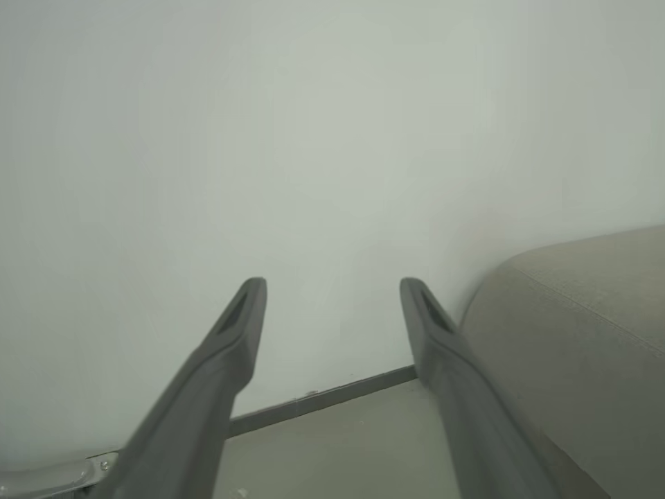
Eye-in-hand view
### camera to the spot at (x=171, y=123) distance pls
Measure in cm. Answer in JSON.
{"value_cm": 37.8}

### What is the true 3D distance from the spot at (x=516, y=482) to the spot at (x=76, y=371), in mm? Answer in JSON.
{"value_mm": 580}

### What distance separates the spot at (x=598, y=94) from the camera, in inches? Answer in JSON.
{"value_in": 22.9}

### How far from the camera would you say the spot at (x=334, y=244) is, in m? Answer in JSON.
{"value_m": 0.534}

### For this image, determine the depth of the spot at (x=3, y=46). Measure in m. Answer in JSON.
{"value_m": 0.295}

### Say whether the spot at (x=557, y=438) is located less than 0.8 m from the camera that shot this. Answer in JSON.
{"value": true}

